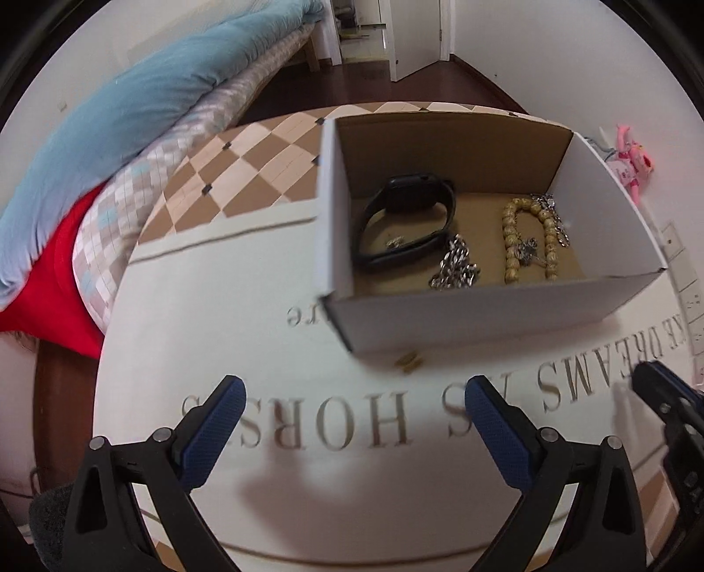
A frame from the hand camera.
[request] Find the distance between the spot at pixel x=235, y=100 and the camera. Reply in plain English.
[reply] The spot at pixel x=235, y=100 sits 42.2 centimeters from the camera.
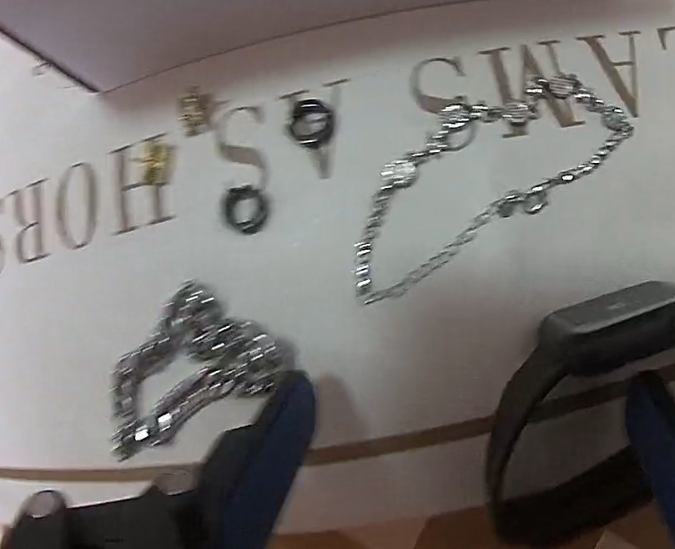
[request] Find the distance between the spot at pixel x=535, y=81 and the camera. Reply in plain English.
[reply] The spot at pixel x=535, y=81 sits 12.8 centimeters from the camera.
